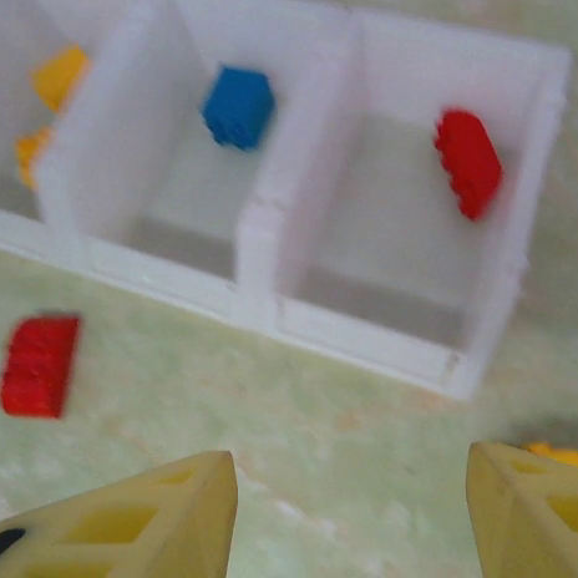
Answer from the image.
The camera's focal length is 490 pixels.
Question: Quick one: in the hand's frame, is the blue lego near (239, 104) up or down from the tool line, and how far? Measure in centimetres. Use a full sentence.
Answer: In the tool frame, the vertical correction needed to align with the blue lego near (239, 104) is 4.5 centimetres up.

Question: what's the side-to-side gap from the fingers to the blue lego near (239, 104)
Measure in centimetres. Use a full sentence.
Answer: The sideways correction needed to align the end effector with the blue lego near (239, 104) is 6.6 centimetres to the left.

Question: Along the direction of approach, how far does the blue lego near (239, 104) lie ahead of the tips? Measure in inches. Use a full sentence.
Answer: Measured along the approach axis, the fingertips are short of the blue lego near (239, 104) by 10.1 inches.

